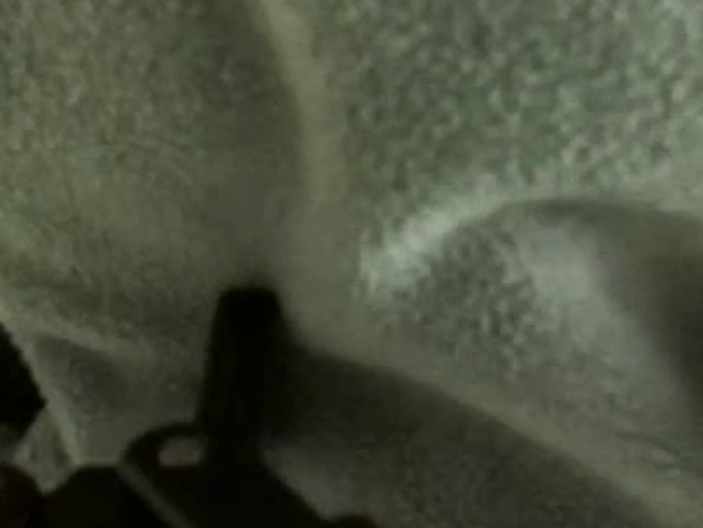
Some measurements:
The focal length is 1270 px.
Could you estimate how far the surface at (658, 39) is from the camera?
roughly 0.107 m

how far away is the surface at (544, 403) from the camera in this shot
roughly 0.128 m

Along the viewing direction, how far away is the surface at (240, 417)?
roughly 0.126 m

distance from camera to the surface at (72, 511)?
roughly 0.119 m

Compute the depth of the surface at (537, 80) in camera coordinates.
roughly 0.108 m

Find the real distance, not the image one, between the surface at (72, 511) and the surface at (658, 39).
roughly 0.067 m

